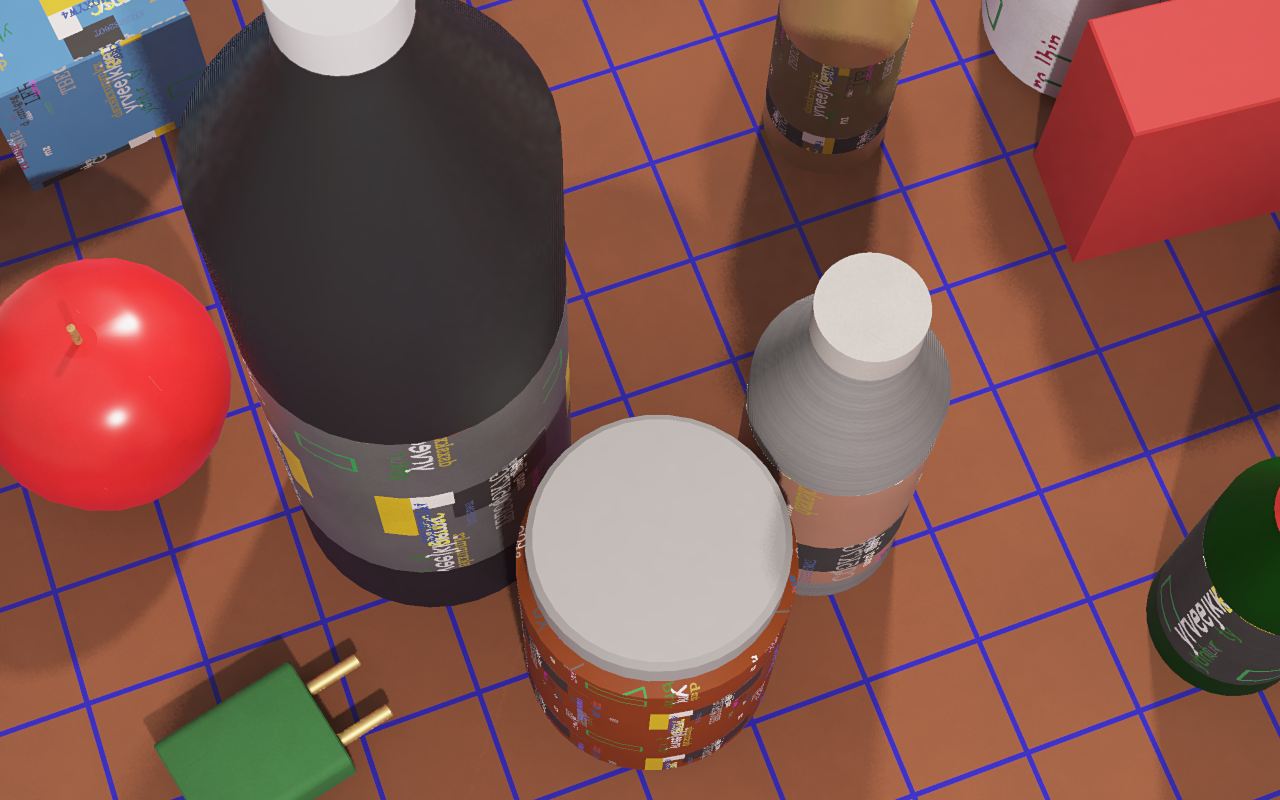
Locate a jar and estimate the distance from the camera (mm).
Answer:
[654,590], 597 mm

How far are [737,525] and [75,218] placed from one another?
0.29 meters

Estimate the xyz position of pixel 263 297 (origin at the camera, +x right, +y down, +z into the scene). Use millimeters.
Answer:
(-83, -23, 504)

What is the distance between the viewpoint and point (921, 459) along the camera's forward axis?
0.63 meters

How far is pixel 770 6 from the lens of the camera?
800 mm

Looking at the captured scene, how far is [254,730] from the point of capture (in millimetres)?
687

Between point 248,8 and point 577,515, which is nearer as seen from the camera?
point 577,515

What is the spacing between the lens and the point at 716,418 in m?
0.74

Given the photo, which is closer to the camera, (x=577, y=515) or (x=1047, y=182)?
(x=577, y=515)

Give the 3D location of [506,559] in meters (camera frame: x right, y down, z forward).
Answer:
(-0.041, 0.049, 0.698)

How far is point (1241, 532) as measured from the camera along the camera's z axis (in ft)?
2.08

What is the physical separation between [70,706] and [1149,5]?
0.40 m

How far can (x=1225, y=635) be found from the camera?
66.7cm

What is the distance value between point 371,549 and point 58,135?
18.8 cm

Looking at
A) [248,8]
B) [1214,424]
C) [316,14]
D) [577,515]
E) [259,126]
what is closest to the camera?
[316,14]

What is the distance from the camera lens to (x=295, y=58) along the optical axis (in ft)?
1.49

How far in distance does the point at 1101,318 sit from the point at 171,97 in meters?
0.32

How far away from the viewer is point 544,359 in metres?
0.58
